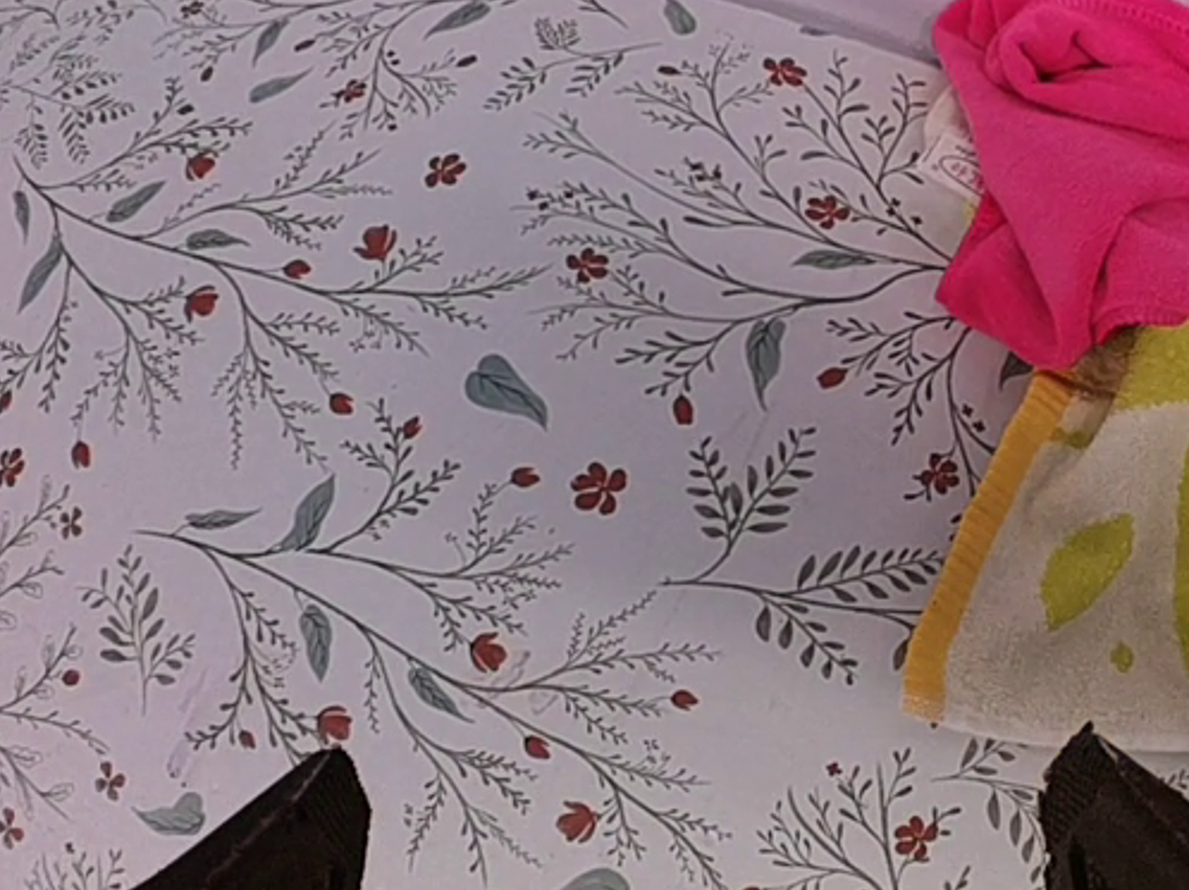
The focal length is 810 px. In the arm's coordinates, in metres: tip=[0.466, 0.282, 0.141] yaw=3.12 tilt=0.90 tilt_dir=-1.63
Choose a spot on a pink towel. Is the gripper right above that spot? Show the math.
Pink towel: pixel (1156, 156)
Spot straight below the gripper: (685, 778)
Error right in the image ≈ 0.162 m
Error up in the image ≈ 0.181 m
Image right, in the arm's axes = (cos(yaw), sin(yaw)) = (cos(3.12), sin(3.12)) = (-1.000, 0.022)
Image up, in the arm's axes = (-sin(yaw), cos(yaw)) = (-0.022, -1.000)
Move = error right × image right + error up × image up = 0.162 × (-1.000, 0.022) + 0.181 × (-0.022, -1.000) = (-0.166, -0.177) m
New position = tip + move = (0.466, 0.282) + (-0.166, -0.177) = (0.300, 0.105) m
Distance to move = √((-0.166)² + (-0.177)²) = 0.243 m
Lined up (within 0.02 m)? 0.243 ≥ 0.02, so no
